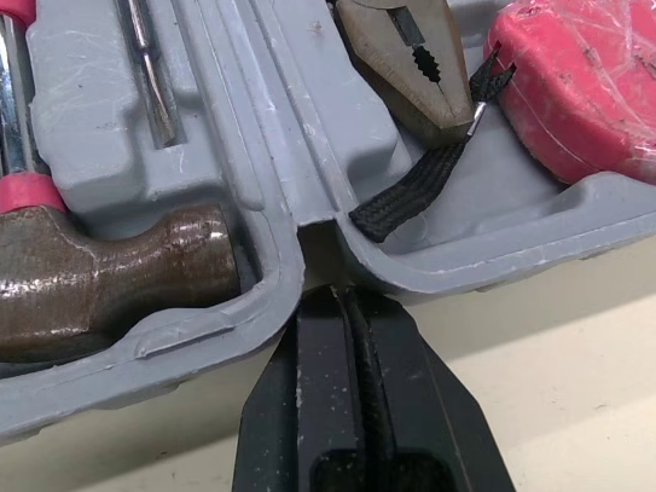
the spot at (232, 206) camera range = 88 millimetres
the spot at (379, 46) → the spot at (619, 13) length = 55 millimetres
3D dist the spot at (636, 165) to the spot at (53, 459) = 127 millimetres
the spot at (619, 13) depth (from camera) = 111 millimetres
